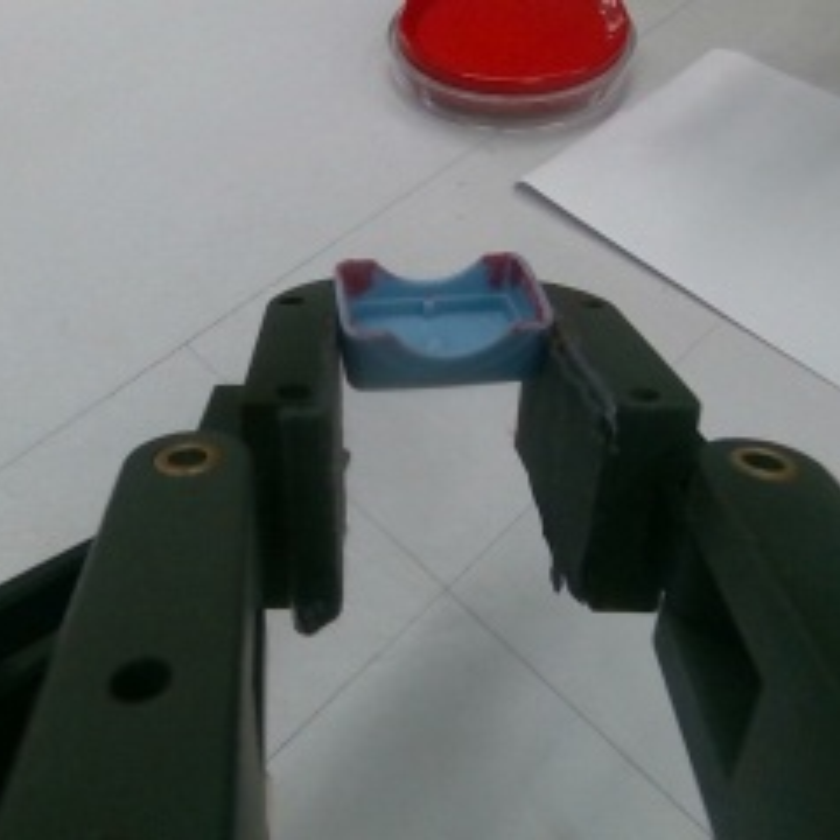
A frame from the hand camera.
| the small blue plastic cap z-depth | 9 centimetres. |
